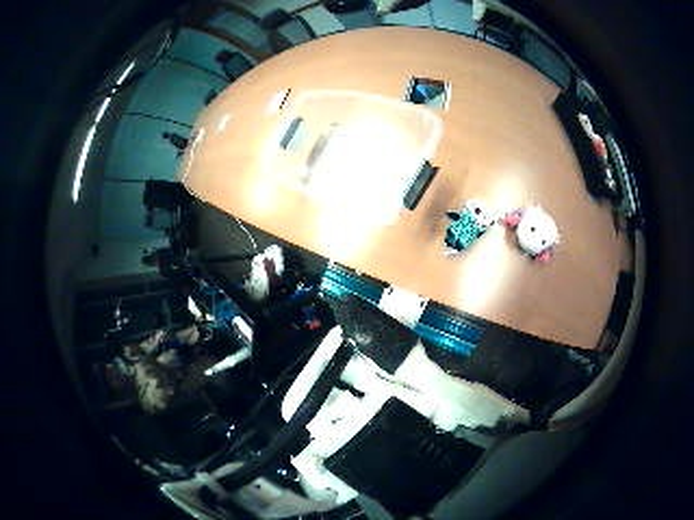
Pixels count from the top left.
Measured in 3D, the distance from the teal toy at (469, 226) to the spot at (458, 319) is 11.8 inches.
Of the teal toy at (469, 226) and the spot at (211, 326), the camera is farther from the spot at (211, 326).
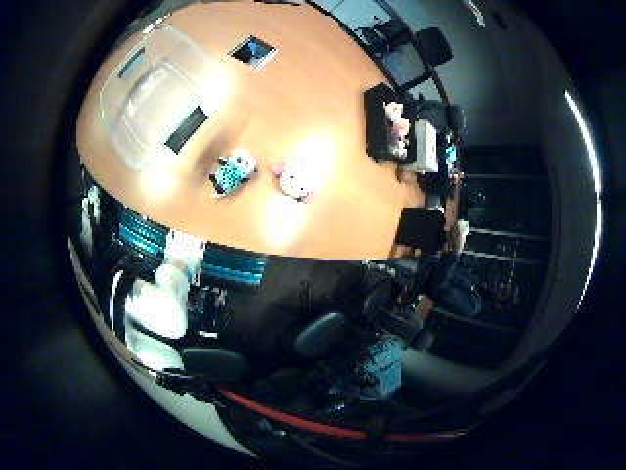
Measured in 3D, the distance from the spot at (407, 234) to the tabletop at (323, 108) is 36.6 inches.
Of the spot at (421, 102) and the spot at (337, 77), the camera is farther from the spot at (421, 102).
